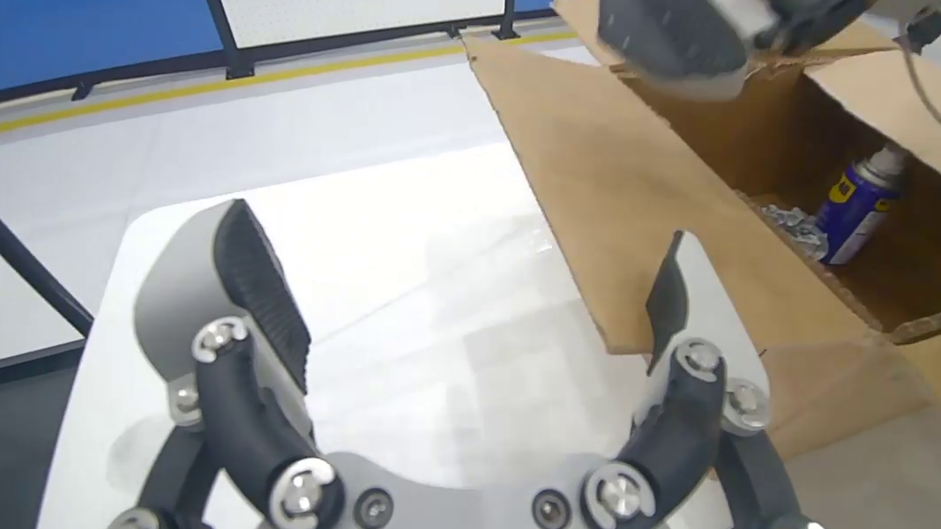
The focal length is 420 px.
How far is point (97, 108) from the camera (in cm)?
187.7
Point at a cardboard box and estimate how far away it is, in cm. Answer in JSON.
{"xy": [623, 163], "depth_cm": 21.0}
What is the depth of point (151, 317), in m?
0.077
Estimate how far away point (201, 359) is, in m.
0.071
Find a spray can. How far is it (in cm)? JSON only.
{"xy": [866, 192], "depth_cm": 31.7}
